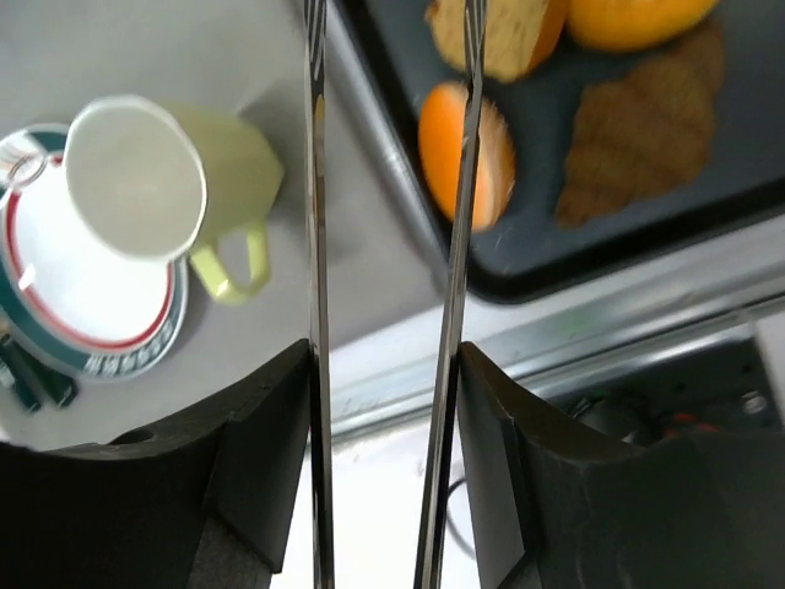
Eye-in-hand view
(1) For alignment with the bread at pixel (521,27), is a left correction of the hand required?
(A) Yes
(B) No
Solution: (B) No
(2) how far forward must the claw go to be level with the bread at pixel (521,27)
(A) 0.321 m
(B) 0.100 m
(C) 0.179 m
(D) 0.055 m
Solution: (C) 0.179 m
